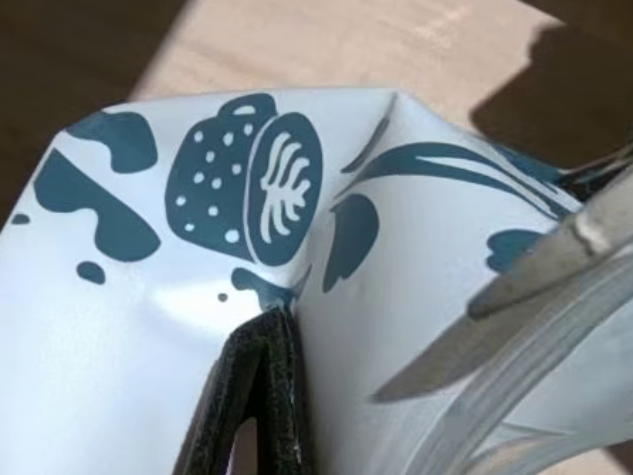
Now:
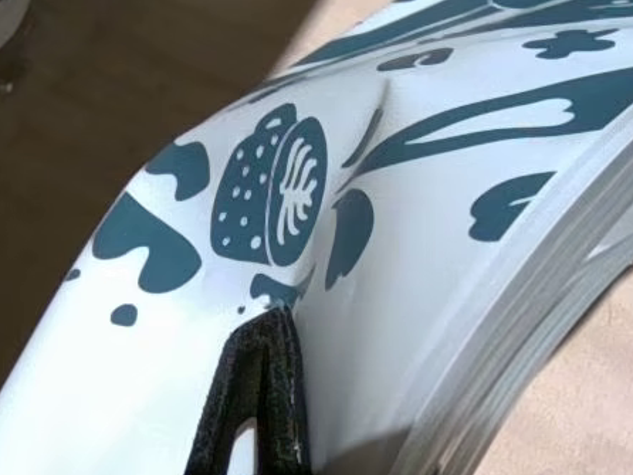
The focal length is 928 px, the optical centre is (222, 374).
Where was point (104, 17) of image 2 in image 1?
out of view
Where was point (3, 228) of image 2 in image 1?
out of view
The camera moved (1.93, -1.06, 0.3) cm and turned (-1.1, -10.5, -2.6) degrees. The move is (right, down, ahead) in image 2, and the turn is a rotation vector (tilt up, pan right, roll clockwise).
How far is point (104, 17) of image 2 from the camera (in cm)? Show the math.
In image 1: out of view, so can't triangulate
Estimated depth ≈ 26.9 cm
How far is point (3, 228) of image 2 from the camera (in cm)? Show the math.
In image 1: out of view, so can't triangulate
Estimated depth ≈ 24.8 cm
